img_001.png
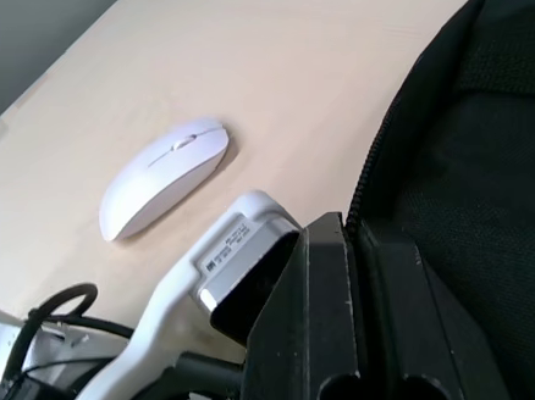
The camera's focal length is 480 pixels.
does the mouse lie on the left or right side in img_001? Left
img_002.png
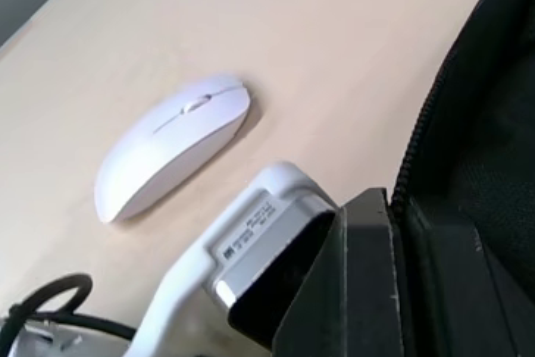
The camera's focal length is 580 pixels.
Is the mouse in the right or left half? Left
